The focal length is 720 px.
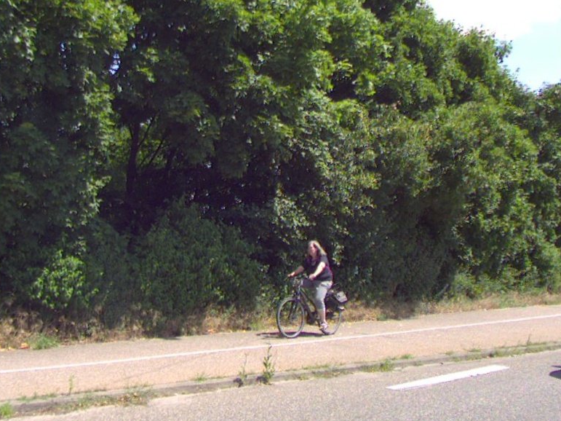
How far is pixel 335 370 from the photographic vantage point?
972 centimetres

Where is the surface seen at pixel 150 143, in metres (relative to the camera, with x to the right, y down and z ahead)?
(-3.20, -1.60, 17.72)

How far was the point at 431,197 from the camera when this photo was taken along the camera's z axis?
1807 cm

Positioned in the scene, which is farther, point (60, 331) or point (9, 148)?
point (60, 331)

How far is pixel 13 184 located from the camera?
991 cm

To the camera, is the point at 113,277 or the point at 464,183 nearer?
the point at 113,277

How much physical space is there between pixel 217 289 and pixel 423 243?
8.19m

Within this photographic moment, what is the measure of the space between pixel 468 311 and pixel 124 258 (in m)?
10.7

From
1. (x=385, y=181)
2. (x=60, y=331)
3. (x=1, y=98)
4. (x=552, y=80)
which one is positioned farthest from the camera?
(x=552, y=80)

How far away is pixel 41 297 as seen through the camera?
35.2ft

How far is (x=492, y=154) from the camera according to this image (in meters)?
18.4

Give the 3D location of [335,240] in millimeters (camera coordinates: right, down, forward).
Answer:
(1151, 655, 16690)

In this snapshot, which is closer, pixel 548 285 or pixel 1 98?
pixel 1 98

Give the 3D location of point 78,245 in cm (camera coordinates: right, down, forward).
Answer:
(-324, 53, 1128)

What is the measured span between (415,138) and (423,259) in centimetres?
373

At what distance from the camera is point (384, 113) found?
18.2 meters

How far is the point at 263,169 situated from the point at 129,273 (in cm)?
450

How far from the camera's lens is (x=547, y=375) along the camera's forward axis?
33.8 ft

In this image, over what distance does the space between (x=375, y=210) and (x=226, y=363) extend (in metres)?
8.45

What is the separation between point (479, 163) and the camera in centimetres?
1777

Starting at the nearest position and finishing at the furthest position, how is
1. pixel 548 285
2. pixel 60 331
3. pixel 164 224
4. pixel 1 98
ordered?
pixel 1 98 → pixel 60 331 → pixel 164 224 → pixel 548 285

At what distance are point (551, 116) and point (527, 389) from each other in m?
22.4

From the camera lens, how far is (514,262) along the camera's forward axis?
28.1 metres
